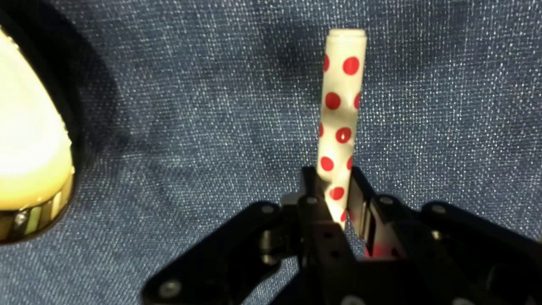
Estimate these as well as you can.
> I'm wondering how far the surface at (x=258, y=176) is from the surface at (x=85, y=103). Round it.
15 centimeters
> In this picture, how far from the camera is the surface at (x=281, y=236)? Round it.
12 centimeters
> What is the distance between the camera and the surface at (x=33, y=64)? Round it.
17 centimeters
